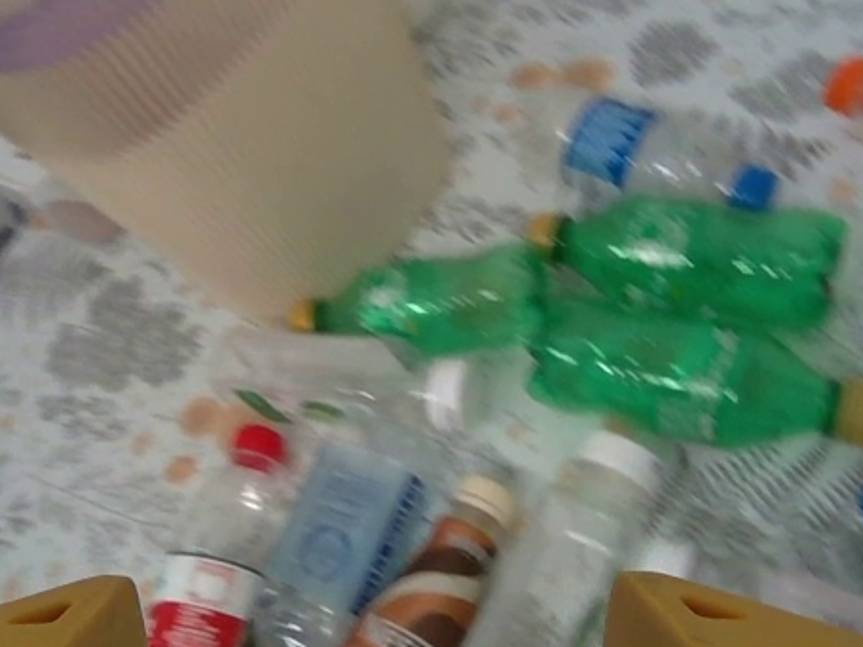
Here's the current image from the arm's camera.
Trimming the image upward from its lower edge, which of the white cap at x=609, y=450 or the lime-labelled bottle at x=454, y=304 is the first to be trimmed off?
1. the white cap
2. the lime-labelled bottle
1
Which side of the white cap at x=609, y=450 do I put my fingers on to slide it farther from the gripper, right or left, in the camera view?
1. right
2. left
2
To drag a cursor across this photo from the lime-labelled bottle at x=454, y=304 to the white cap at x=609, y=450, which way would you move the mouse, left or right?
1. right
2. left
1
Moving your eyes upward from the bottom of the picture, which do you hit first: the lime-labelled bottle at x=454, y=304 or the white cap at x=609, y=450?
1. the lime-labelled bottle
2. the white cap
2
